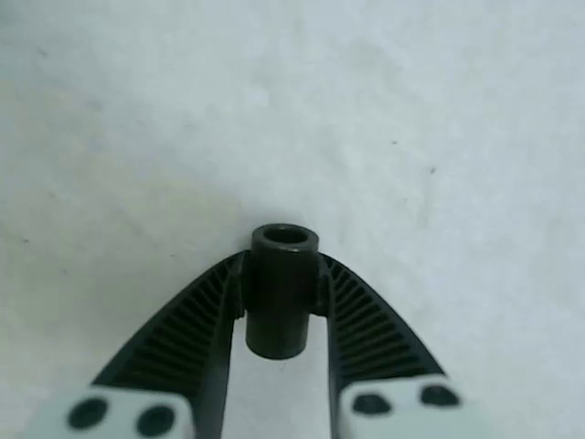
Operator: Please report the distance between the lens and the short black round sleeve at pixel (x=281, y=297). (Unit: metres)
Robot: 0.118 metres
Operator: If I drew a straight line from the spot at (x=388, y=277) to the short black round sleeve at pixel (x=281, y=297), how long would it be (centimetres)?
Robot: 3.6 centimetres
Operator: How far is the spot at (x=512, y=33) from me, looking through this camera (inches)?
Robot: 4.5 inches
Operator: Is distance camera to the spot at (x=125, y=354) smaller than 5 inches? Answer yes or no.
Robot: yes
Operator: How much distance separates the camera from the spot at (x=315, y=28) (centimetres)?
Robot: 11.2 centimetres
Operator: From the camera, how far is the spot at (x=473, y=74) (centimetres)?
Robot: 11.6 centimetres
